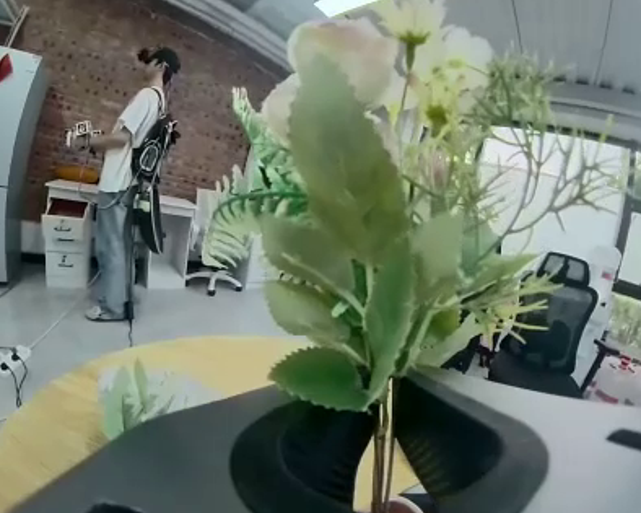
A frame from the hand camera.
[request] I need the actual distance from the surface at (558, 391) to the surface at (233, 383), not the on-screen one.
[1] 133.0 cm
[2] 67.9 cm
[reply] [1]
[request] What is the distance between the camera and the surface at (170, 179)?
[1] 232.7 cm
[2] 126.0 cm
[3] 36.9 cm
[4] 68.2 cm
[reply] [1]
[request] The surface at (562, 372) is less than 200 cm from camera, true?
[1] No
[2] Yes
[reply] [2]
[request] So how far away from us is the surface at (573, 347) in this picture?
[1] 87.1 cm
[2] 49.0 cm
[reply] [1]
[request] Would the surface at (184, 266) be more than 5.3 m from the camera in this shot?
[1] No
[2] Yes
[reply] [1]
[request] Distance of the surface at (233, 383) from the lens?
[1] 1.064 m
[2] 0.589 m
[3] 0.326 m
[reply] [3]
